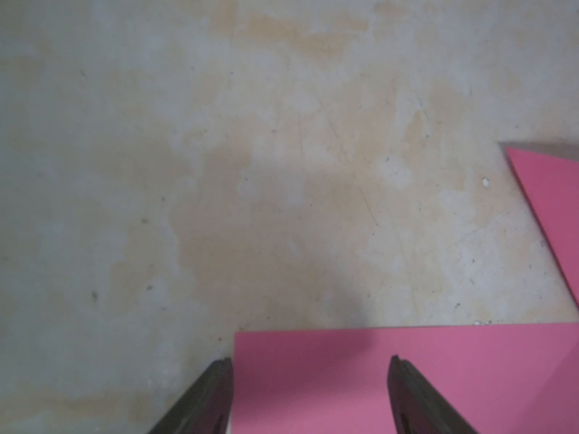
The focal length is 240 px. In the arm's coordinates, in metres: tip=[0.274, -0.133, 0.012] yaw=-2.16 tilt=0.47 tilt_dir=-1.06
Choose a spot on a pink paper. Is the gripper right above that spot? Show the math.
Pink paper: pixel (521, 378)
Going straight down, the gripper lands at: (300, 359)
Offset right in the picture ≈ 0.110 m
Offset up in the picture ≈ -0.023 m
Picture right, in the arm's axes = (cos(yaw), sin(yaw)) = (cos(-2.16), sin(-2.16)) = (-0.556, -0.831)
Picture up, in the arm's axes = (-sin(yaw), cos(yaw)) = (0.831, -0.556)
Move = offset right × picture right + offset up × picture up = 0.110 × (-0.556, -0.831) + (-0.023) × (0.831, -0.556) = (-0.080, -0.079) m
Goal = tip + move = (0.274, -0.133) + (-0.080, -0.079) = (0.194, -0.212) m
Length of the move = √((-0.080)² + (-0.079)²) = 0.112 m
Lined up (within 0.02 m)? 0.112 ≥ 0.02, so no
